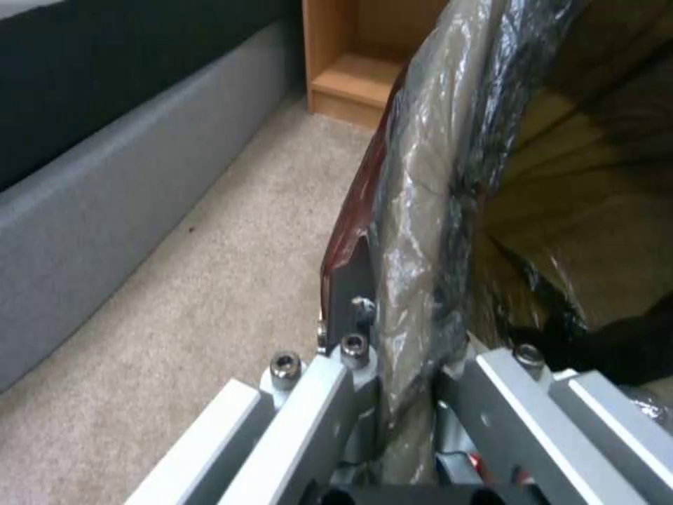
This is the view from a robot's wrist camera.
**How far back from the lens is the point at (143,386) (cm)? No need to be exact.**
49 cm

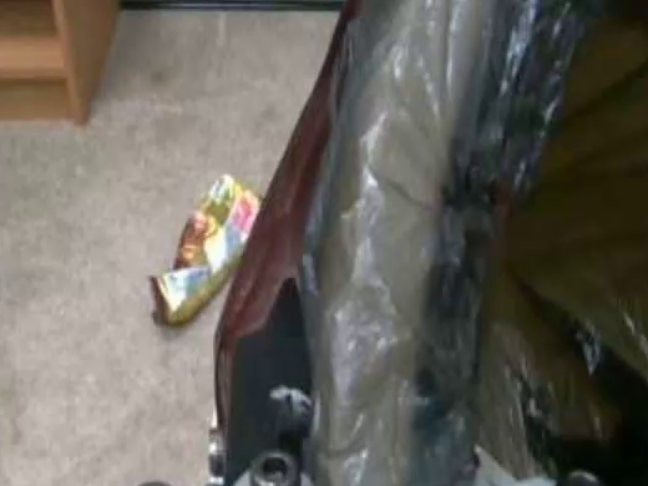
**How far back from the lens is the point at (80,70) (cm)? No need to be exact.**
86 cm

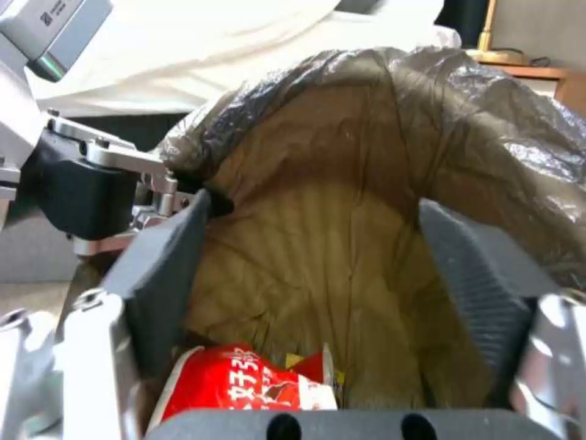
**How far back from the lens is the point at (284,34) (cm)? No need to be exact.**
71 cm

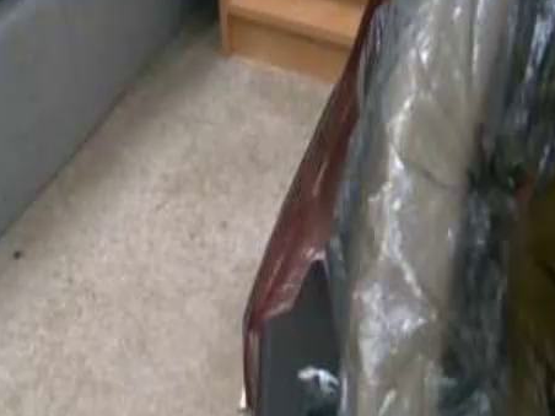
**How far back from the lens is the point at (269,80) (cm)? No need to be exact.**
93 cm

